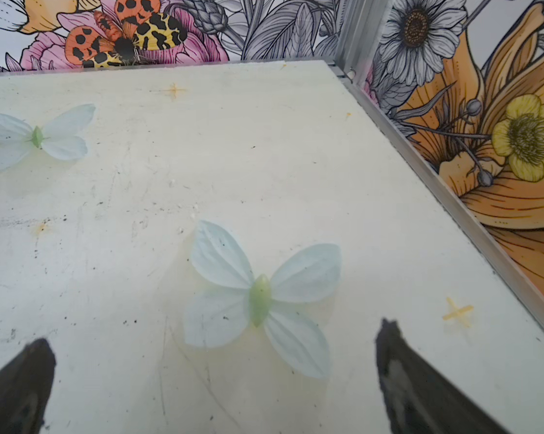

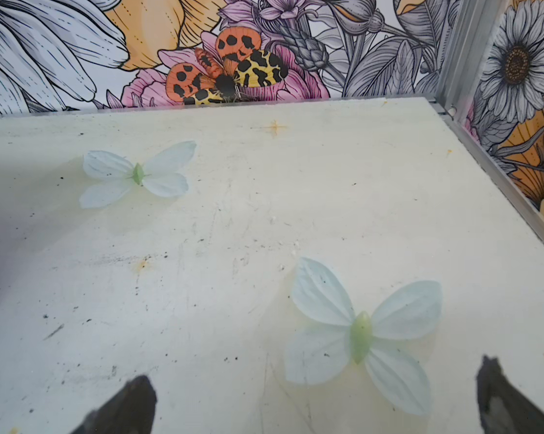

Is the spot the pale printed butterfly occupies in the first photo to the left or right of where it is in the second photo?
Left
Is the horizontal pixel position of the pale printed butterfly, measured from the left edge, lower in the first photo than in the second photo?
Yes
